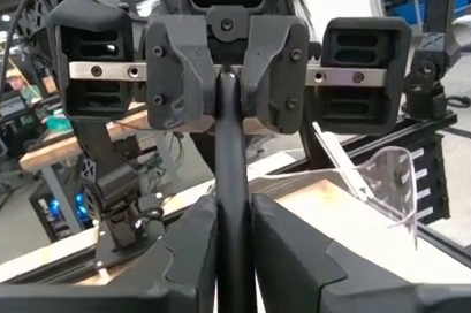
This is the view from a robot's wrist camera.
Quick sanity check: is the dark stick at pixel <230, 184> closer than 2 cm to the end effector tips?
yep
